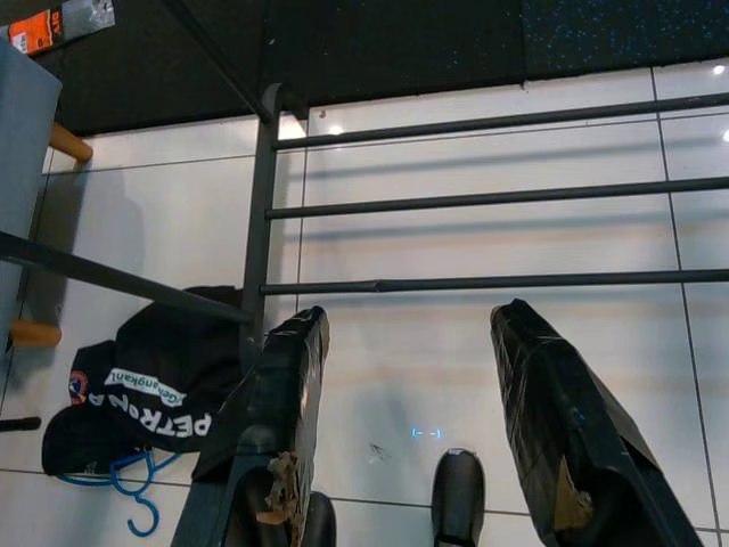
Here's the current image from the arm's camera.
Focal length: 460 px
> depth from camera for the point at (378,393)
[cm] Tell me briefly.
Roughly 63.2 centimeters from the viewpoint.
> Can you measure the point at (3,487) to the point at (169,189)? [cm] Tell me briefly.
About 54.3 centimeters, straight-line.
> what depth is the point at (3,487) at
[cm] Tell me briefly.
Close to 73.9 centimeters.
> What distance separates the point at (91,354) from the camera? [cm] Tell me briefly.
73.0 centimeters, roughly.
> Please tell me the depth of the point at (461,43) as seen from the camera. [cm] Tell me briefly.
Approximately 70.7 centimeters.
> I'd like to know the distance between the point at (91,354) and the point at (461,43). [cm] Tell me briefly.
The distance is about 76.0 centimeters.
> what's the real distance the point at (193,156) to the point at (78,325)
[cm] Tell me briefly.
~34.4 centimeters
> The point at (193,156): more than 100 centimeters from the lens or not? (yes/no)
No
